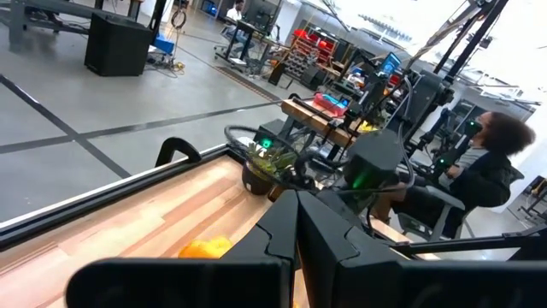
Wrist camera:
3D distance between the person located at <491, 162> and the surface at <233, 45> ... 5.160 m.
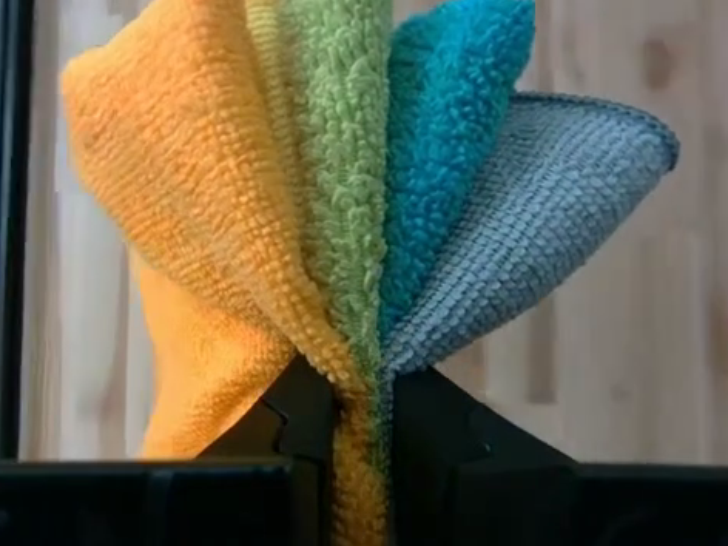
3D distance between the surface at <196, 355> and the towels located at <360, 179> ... 0.052 m.
